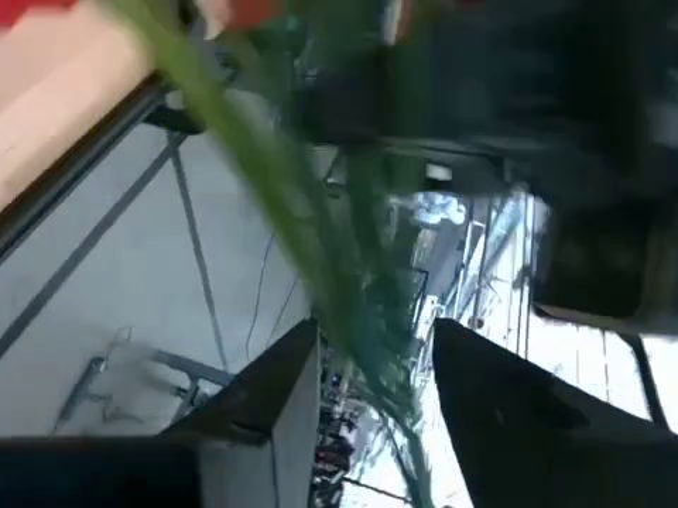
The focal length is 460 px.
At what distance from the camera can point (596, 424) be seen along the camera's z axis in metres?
0.062

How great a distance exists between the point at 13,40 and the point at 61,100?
6.3cm

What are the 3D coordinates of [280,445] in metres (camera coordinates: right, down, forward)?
(-0.009, 0.030, 0.071)

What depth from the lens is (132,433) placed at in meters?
2.683

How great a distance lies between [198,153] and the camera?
2462mm

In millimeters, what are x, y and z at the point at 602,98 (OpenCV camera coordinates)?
(59, -35, 103)

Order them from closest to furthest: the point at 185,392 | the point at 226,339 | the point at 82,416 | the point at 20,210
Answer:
the point at 20,210 → the point at 82,416 → the point at 185,392 → the point at 226,339

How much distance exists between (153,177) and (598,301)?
2.230m

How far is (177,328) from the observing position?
289.0 centimetres

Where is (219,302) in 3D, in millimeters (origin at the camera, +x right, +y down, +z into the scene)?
(-909, 371, 3456)

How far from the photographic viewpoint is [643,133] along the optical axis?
0.335ft

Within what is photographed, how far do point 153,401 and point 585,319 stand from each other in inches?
121.66

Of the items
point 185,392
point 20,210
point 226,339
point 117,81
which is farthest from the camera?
point 226,339

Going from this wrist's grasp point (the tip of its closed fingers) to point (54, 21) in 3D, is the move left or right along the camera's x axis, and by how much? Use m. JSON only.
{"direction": "left", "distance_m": 0.234}

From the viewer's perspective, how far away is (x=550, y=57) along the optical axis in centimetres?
10.0

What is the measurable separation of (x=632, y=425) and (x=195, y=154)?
8.426 feet

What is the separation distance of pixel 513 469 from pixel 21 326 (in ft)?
6.366

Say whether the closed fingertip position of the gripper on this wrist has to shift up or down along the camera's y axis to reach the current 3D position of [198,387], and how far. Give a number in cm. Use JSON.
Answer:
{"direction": "down", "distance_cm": 90.8}

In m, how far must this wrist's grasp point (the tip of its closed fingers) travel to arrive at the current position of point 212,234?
2.963

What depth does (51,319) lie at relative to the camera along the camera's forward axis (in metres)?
1.743

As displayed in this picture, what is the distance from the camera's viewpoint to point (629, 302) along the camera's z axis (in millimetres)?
139

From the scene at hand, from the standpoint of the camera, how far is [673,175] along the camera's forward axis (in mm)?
103

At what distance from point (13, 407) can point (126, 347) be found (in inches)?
27.25

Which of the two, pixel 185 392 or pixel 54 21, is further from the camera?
pixel 185 392

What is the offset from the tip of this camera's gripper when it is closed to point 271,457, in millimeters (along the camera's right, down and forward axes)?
(-18, 11, -43)

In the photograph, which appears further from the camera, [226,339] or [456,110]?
[226,339]

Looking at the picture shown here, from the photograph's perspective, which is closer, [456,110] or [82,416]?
[456,110]
